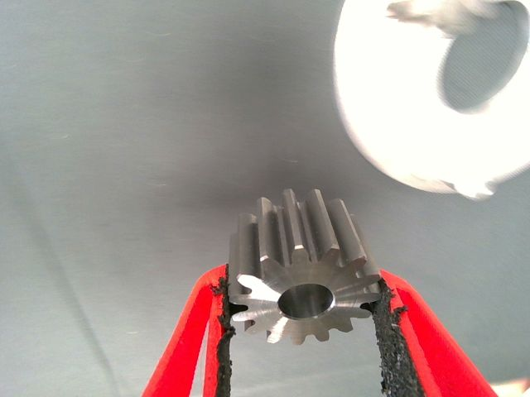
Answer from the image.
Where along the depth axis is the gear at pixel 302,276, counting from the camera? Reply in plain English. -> The range from the camera to the gear at pixel 302,276 is 7.9 cm.
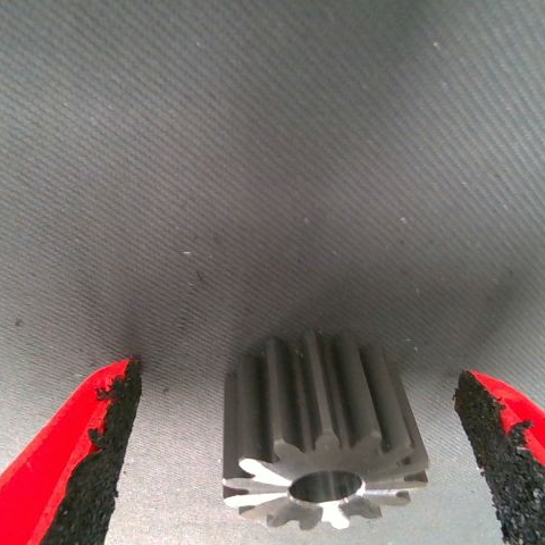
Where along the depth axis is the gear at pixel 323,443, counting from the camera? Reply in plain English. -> The range from the camera to the gear at pixel 323,443 is 7.5 cm.
